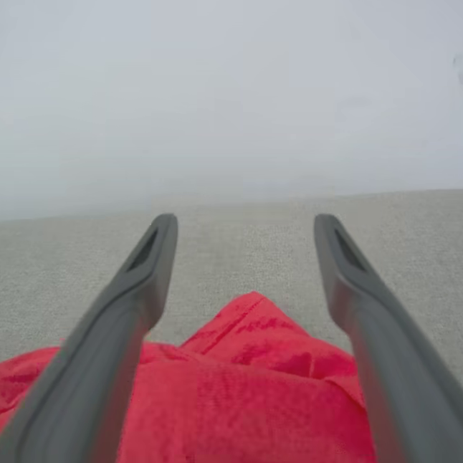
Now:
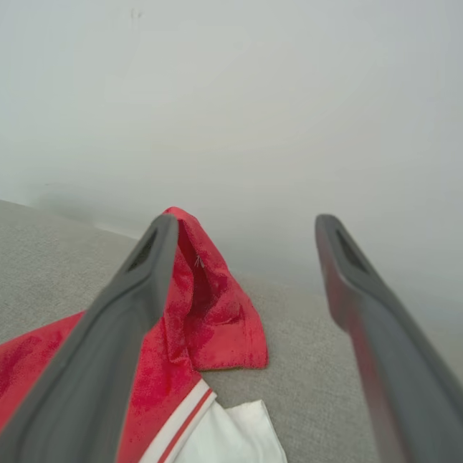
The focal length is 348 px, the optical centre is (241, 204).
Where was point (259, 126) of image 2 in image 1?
[142, 91]
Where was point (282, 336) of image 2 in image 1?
[190, 220]
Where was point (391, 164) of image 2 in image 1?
[246, 95]
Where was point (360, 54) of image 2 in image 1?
[198, 17]
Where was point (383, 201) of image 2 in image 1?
[250, 127]
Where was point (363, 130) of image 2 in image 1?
[219, 74]
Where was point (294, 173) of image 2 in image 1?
[180, 124]
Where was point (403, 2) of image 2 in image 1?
out of view
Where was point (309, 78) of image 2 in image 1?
[168, 43]
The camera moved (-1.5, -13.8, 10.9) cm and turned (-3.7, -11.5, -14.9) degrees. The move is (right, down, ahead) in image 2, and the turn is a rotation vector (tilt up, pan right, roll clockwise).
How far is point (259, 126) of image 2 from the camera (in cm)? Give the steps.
In image 1: (142, 91)
Lens distortion: small
Corrected for the turn = (142, 91) rotated by (3.7, 11.5, 14.9) degrees = (247, 56)
Disparity in y = 56 - 126 = -70 px
Pixels from centre = 56 - 204 = -148 px
Depth = (focal length * move down - pixels from centre * move ahead) / disparity = (348 * (-13.8) - (-148) * 10.9) / (-70) = (-4802.4 - (-1613.2)) / (-70) = -3189.2 / (-70) = 45.6 cm
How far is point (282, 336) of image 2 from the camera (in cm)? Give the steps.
In image 1: (190, 220)
Lens distortion: small
Corrected for the turn = (190, 220) rotated by (3.7, 11.5, 14.9) degrees = (260, 193)
Disparity in y = 193 - 336 = -143 px
Pixels from centre = 193 - 204 = -11 px
Depth = (focal length * move down - pixels from centre * move ahead) / disparity = (348 * (-13.8) - (-11) * 10.9) / (-143) = (-4802.4 - (-119.9)) / (-143) = -4682.5 / (-143) = 32.7 cm
